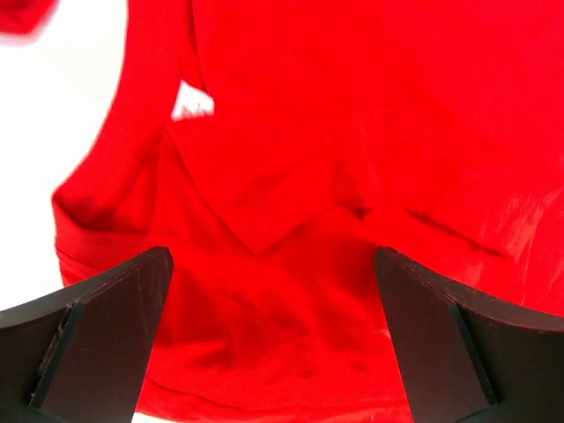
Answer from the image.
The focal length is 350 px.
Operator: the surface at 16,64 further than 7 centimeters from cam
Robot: Yes.
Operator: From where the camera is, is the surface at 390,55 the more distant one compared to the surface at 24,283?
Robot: No.
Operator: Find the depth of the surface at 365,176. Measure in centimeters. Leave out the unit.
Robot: 15.3
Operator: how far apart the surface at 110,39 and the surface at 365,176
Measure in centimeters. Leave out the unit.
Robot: 13.2
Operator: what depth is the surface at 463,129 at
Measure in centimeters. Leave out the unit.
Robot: 14.4
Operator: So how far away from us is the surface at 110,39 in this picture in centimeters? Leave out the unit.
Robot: 15.6
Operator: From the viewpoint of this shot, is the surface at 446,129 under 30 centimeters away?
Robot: Yes.
